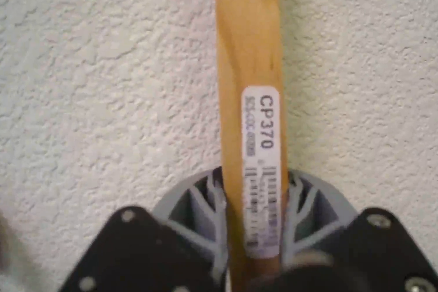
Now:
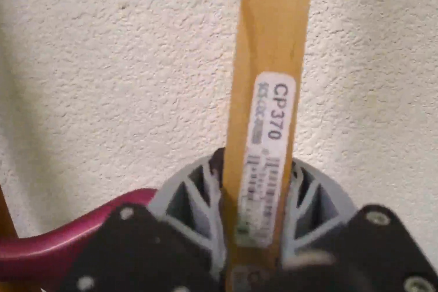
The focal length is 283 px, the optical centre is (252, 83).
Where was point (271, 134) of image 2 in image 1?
moved
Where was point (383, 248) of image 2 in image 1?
on the gripper
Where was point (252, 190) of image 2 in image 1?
moved
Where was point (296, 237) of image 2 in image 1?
on the gripper
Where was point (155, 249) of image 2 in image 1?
on the gripper
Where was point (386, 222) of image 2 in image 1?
on the gripper
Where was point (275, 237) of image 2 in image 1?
moved
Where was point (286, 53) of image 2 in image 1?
moved
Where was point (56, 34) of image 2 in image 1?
out of view
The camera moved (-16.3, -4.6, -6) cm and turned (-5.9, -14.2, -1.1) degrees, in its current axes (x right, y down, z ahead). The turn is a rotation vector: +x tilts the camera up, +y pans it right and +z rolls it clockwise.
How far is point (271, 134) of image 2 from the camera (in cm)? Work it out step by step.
Match in image 1: it moved, so can't triangulate
Depth ≈ 8.0 cm
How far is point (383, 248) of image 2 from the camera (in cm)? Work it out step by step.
Match in image 1: it moves with the camera, so can't triangulate
Depth ≈ 6.5 cm
